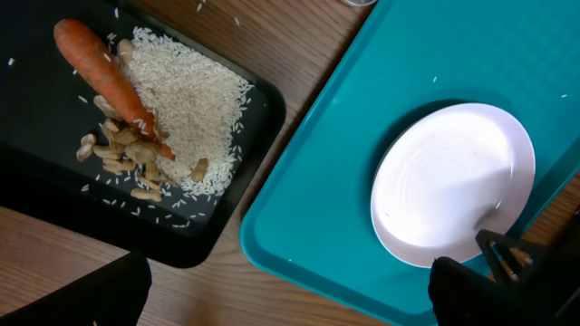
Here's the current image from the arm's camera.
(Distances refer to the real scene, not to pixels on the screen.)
Operator: Can you measure the point at (14, 294) to the point at (20, 33)?
Robot: 254 millimetres
Operator: Can you measure the point at (323, 74) to the point at (170, 286)?
Robot: 275 millimetres
Operator: Can you measure the point at (317, 304) to the point at (169, 211)?
Robot: 209 millimetres
Operator: What's the depth of the point at (317, 304) in this frame?
Robot: 358 millimetres
Operator: Who's closer to the camera, the point at (170, 286) or the point at (68, 66)?
Robot: the point at (68, 66)
